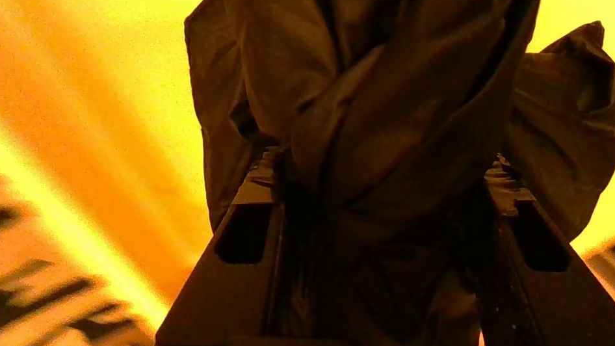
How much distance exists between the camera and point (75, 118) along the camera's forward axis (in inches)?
11.69

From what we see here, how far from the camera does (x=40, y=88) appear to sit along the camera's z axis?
0.898 ft

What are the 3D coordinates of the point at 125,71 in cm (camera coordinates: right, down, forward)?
(-13.1, -7.3, 30.9)

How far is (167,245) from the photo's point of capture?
0.36 metres

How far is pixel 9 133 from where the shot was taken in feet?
0.75

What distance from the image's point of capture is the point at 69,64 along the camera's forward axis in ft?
0.96

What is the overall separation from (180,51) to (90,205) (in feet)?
0.41

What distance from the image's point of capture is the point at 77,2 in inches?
10.96

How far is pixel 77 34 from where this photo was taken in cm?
28.7

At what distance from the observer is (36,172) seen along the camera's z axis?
236 millimetres

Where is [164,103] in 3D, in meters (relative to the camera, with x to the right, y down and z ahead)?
(-0.110, -0.054, 0.332)

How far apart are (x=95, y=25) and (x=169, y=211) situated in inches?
6.09

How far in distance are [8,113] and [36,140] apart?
0.02m

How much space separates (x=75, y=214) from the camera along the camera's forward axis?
0.836 ft

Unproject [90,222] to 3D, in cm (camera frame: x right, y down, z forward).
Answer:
(-13.2, 3.0, 26.5)
